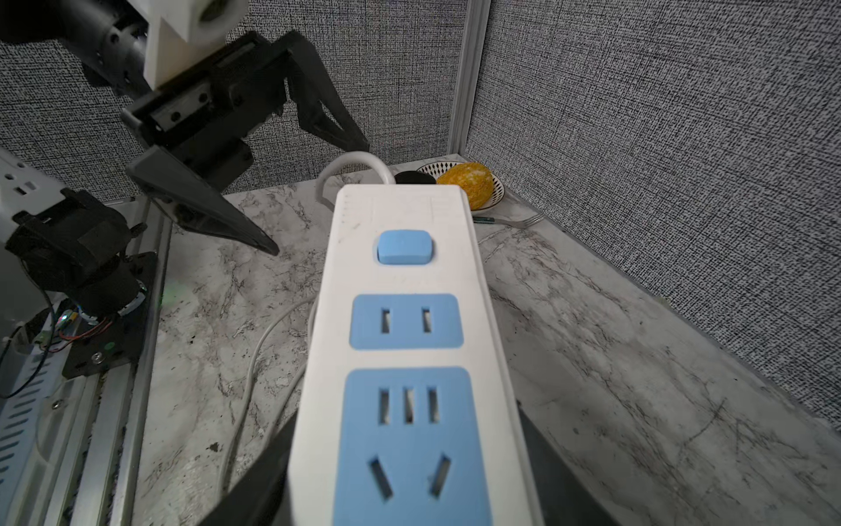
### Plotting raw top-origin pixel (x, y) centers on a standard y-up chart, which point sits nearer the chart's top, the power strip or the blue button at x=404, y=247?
the power strip

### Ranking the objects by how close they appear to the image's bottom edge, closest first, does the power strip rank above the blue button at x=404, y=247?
yes

